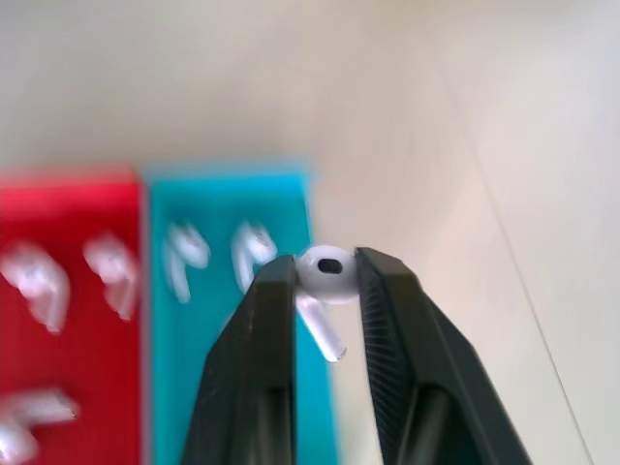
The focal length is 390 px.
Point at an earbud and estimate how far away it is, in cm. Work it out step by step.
Pixel: (26, 266)
Edges: (25, 298), (62, 270)
Apparent span = √((62 − 25)² + (298 − 270)²) = 46 px
Real span ≈ 2.2 cm
Distance = focal length × real span ÷ apparent span = 390 × 2.2 ÷ 46 = 18.7 cm
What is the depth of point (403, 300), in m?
0.070
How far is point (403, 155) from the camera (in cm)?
24.7
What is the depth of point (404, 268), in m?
0.079
